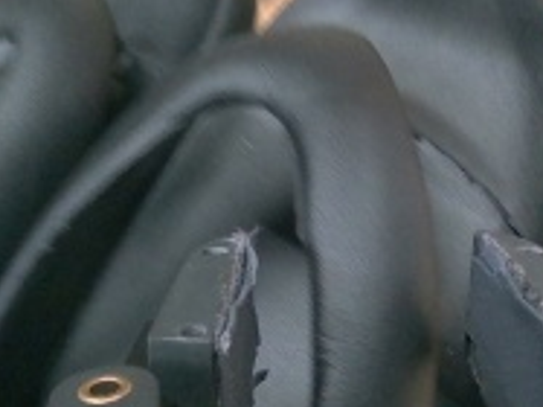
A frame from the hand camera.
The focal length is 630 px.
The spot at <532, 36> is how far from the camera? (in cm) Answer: About 15.7 cm.
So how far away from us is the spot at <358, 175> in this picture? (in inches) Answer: About 4.3 in.
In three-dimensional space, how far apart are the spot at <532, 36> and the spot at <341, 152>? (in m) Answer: About 0.075 m.
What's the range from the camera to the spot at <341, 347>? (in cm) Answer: About 9.9 cm.
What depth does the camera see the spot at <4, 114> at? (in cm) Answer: About 15.2 cm.
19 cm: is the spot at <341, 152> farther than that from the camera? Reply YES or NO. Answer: NO.
